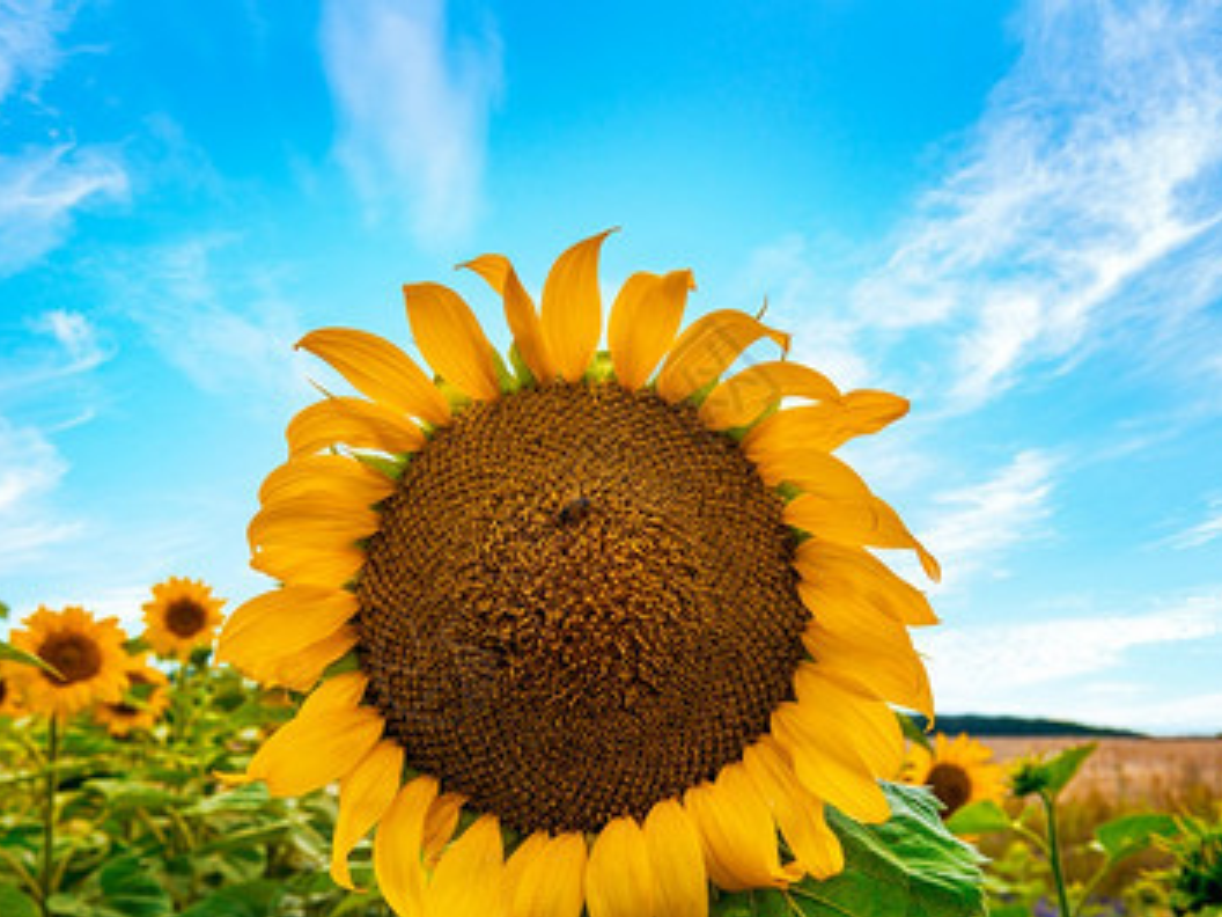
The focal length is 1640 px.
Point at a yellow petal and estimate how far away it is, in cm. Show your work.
Pixel: (824, 422)
Opposite edges: (744, 442), (907, 404)
Size in the image = √((907 − 744)² + (442 − 404)²) = 167 px
True size ≈ 5.8 cm
Distance from the camera = focal length × true size / size in the image = 1640 × 5.8 / 167 = 57.0 cm
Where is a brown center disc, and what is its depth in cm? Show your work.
Pixel: (578, 606)
Opposite edges: (418, 769), (734, 446)
Size in the image = √((734 − 418)² + (769 − 446)²) = 452 px
True size ≈ 15.9 cm
Distance from the camera = focal length × true size / size in the image = 1640 × 15.9 / 452 = 57.7 cm
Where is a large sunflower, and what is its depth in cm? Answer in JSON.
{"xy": [578, 620], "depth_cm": 56.3}
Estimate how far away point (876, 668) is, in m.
0.572
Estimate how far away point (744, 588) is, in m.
0.575
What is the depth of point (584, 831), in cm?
58.6
